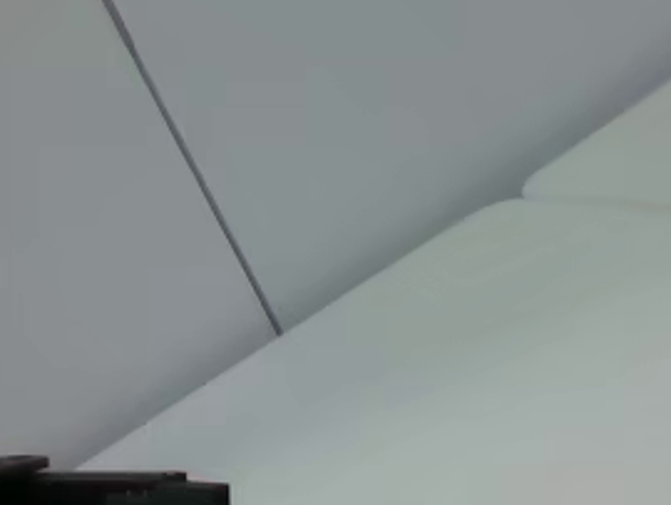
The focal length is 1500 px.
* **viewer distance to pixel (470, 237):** 34.0 in
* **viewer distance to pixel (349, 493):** 24.7 in
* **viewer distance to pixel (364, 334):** 31.5 in
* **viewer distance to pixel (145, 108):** 33.6 in
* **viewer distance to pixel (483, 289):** 30.5 in
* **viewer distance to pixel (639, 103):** 37.0 in
